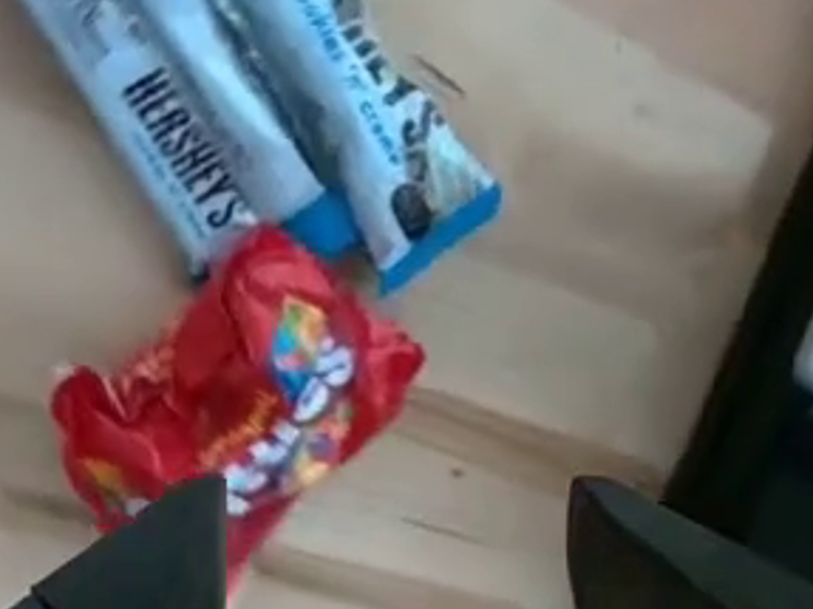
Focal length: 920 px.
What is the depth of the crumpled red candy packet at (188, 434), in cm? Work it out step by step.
Physical span ≈ 6.6 cm
Opposite edges: (97, 528), (339, 281)
Apparent span = sqrt((339 - 97)^2 + (528 - 281)^2) = 346 px
Distance = focal length * physical span / apparent span = 920 * 6.6 / 346 = 17.5 cm
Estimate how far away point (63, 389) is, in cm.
16.4
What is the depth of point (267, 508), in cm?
17.7
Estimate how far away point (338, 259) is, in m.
0.19
